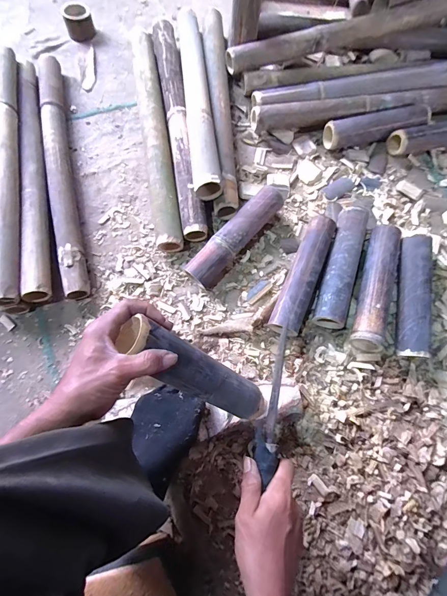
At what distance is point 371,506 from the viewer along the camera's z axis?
1.751ft

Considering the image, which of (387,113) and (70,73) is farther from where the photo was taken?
(70,73)

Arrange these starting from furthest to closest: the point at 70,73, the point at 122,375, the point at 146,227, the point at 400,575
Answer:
the point at 70,73
the point at 146,227
the point at 400,575
the point at 122,375

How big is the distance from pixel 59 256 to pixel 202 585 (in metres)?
0.609

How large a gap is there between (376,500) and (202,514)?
29.9cm

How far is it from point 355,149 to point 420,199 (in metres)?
0.200

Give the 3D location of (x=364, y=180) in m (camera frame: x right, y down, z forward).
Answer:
(0.340, -0.282, 0.745)

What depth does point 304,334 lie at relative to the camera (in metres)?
0.618

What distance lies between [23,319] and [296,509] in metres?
0.582

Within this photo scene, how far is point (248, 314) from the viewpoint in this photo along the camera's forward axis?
0.628 m

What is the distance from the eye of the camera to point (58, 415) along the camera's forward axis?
0.308 m

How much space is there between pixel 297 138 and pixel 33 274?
678mm

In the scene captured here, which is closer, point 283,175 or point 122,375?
point 122,375

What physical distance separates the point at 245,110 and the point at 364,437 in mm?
814

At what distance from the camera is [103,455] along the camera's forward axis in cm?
30.4

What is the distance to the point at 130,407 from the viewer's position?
51.8 centimetres

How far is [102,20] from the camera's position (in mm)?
889

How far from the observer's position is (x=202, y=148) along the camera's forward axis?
63.6 centimetres

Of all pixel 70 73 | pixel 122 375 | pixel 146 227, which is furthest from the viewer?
pixel 70 73

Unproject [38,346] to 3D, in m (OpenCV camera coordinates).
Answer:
(-0.360, 0.094, 0.602)

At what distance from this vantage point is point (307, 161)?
0.763 metres

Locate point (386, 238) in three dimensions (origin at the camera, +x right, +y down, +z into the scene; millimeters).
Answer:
(330, -121, 628)

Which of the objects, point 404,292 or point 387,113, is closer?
point 404,292
